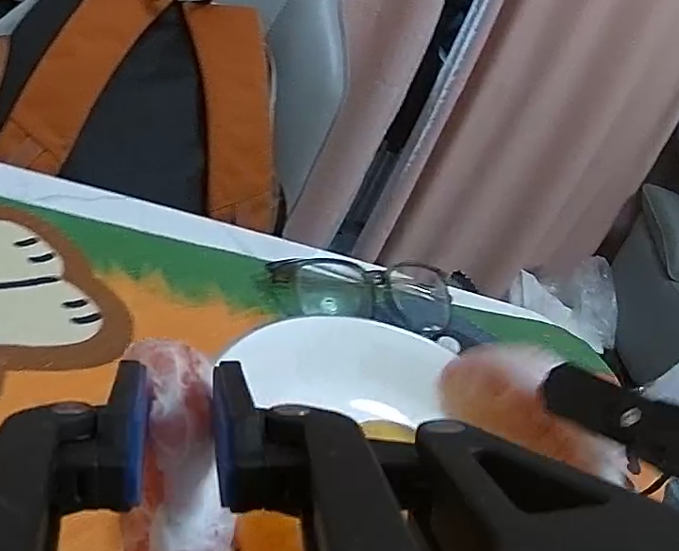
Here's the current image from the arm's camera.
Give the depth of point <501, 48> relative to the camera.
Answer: 1578 millimetres.
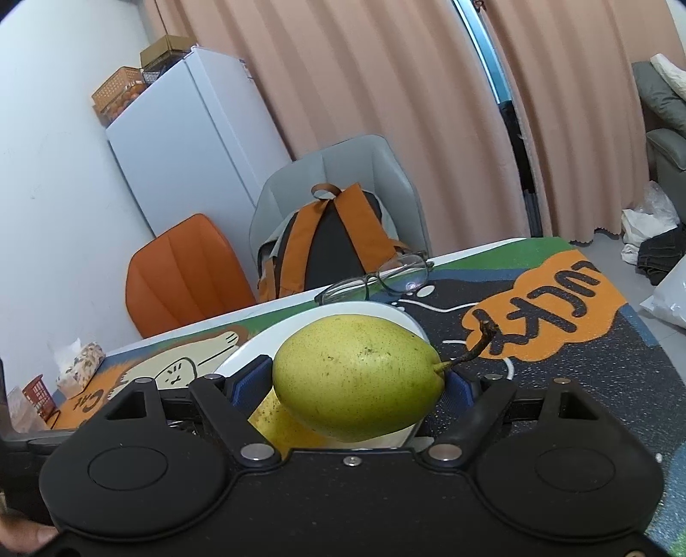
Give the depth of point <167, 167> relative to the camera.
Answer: 973 millimetres.
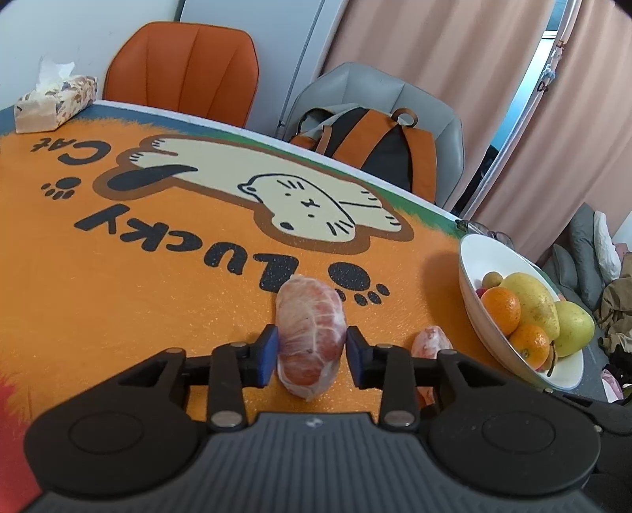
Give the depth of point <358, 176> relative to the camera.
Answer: 401 millimetres.
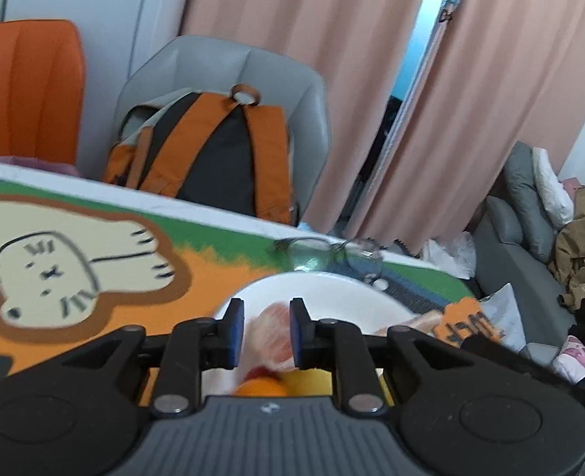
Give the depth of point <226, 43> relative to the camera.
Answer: 675 millimetres.
